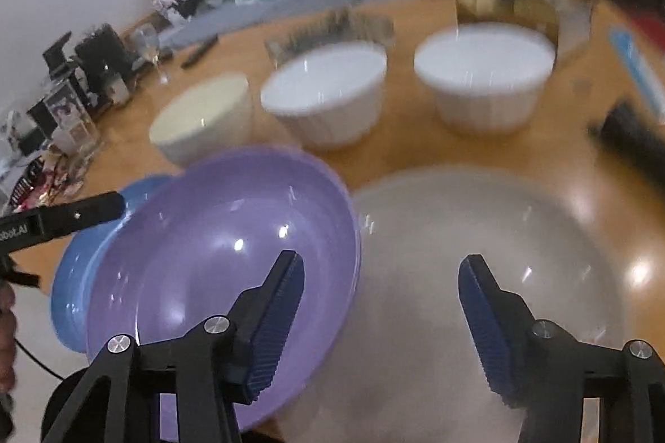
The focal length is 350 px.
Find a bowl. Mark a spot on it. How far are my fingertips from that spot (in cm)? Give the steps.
Where the fingertips would meet: at (380, 268), depth ≈ 12.9 cm
Bowl: at (349, 77), depth ≈ 35.3 cm
Ahead = object depth - fingertip depth = 35.3 - 12.9 = 22.4 cm
Right of the fingertips ≈ -3.1 cm
Down from the fingertips ≈ -13.6 cm
Distance = √(ahead² + right² + down²) = √(22.4² + (-3.1)² + (-13.6)²) = 26.4 cm
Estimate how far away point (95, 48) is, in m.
0.594
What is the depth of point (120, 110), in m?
0.623
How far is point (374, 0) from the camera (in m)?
1.127
